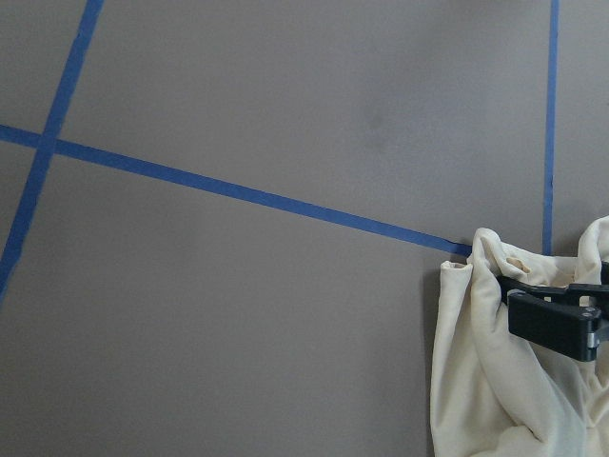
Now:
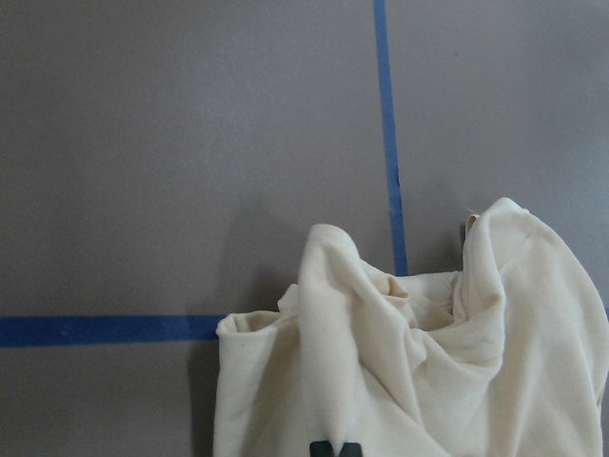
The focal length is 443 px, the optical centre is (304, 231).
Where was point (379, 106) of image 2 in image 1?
[544, 136]
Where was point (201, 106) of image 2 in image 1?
[441, 130]
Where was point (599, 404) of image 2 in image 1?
out of view
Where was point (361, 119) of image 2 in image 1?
[531, 144]
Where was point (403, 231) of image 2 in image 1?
[551, 217]
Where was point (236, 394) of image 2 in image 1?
[446, 274]
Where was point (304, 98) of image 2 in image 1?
[496, 129]
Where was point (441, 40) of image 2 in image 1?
[597, 95]
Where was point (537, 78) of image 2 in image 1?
out of view
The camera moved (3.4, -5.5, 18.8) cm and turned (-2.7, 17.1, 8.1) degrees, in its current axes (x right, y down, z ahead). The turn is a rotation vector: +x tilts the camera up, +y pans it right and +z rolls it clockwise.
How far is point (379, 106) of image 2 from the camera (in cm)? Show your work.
Match in image 1: (544, 136)
Lens distortion: small
Corrected for the turn = (544, 136) rotated by (2.7, -17.1, -8.1) degrees = (380, 103)
Shift in y = 103 - 106 = -3 px, too small to triangulate
Depth by eye ≈ 26.4 cm
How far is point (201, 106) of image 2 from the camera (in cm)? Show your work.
Match in image 1: (441, 130)
Lens distortion: small
Corrected for the turn = (441, 130) rotated by (2.7, -17.1, -8.1) degrees = (289, 104)
Shift in x = 289 - 201 = 88 px
Pixels from centre = 289 - 304 = -15 px
Depth = (focal length × move right - pixels from centre × move ahead) / shift = (443 × 3.4 - (-15) × 18.8) / 88 = (1506.2 - (-282)) / 88 = 1788.2 / 88 = 20.3 cm
